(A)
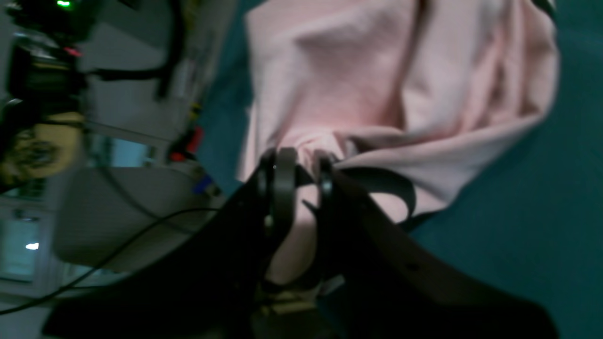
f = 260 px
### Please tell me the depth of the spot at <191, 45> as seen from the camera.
The image puts the spot at <191, 45> at a depth of 65.2 centimeters.

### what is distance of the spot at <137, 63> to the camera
The spot at <137, 63> lies at roughly 100.4 centimeters from the camera.

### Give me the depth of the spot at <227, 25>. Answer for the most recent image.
Measured from the camera, the spot at <227, 25> is 46.5 centimeters away.

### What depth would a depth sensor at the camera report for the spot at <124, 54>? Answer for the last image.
Looking through the camera, the spot at <124, 54> is about 98.8 centimeters away.

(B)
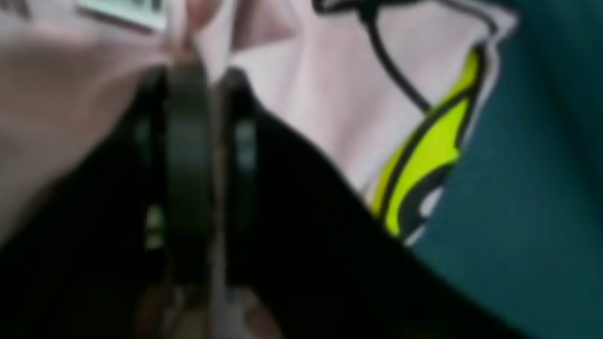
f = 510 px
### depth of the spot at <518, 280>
From the lens, the spot at <518, 280> is about 13.5 centimeters away.

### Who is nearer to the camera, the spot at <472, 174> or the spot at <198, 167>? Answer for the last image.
For the spot at <472, 174> versus the spot at <198, 167>, closer to the camera is the spot at <198, 167>.

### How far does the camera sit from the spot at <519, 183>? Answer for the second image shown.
In camera coordinates, the spot at <519, 183> has a depth of 13.7 centimeters.

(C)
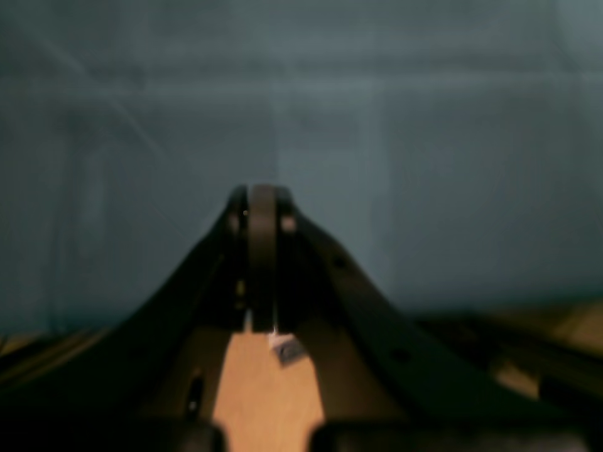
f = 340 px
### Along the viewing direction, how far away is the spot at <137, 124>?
The estimated depth of the spot at <137, 124> from the camera is 21.8 centimeters.

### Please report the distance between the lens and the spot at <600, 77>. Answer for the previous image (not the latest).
Judging by eye, the spot at <600, 77> is 13.0 centimeters from the camera.

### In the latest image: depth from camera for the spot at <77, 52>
The spot at <77, 52> sits 21.8 centimeters from the camera.

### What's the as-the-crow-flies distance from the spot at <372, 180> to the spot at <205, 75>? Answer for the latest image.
The distance of the spot at <372, 180> from the spot at <205, 75> is about 13.2 centimeters.

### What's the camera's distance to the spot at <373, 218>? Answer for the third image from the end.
The spot at <373, 218> appears at a camera distance of 7.1 centimeters.

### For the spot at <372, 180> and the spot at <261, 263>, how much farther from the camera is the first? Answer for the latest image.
Depth-wise, the spot at <372, 180> exceeds the spot at <261, 263> by 14.5 centimeters.

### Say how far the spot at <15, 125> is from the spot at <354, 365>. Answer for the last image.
Taking depth into account, the spot at <15, 125> and the spot at <354, 365> are 25.8 centimeters apart.

